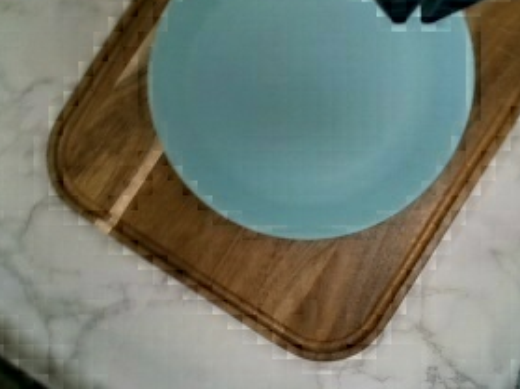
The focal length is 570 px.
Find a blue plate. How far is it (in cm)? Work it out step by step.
Position in the image: (312, 95)
Opposite edges: (159, 26), (442, 165)
Size in the image = sqrt((442 - 159)^2 + (165 - 26)^2) = 315 px
True size ≈ 24.7 cm
Distance = focal length * true size / size in the image = 570 * 24.7 / 315 = 44.7 cm
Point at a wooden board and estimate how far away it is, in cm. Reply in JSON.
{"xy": [315, 291], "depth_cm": 46.4}
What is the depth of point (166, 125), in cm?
45.5
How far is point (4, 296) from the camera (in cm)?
48.3
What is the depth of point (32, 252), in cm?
48.5
